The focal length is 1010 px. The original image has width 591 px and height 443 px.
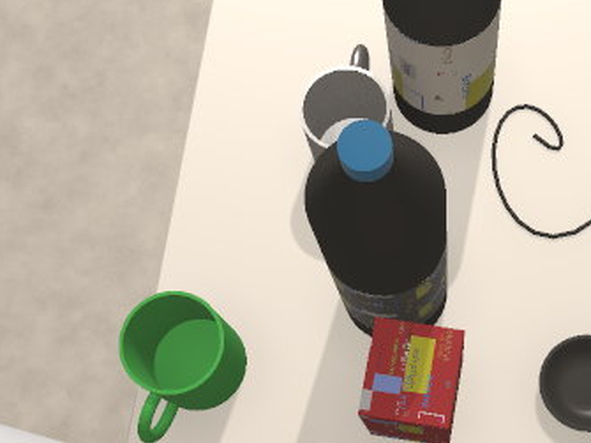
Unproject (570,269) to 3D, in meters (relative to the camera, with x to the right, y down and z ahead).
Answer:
(0.230, 0.039, 0.828)

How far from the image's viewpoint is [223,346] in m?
0.762

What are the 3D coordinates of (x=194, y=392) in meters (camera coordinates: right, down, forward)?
(-0.076, 0.129, 0.768)

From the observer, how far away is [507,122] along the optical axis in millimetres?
878

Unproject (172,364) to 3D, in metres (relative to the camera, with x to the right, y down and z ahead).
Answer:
(-0.102, 0.119, 0.849)

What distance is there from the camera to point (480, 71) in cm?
79.5

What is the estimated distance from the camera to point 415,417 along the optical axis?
689mm

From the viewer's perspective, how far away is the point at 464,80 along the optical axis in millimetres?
793

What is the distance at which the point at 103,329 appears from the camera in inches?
67.56

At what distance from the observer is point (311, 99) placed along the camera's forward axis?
827mm

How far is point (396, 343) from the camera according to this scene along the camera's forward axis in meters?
0.708

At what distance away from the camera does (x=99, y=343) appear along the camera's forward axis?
1709mm
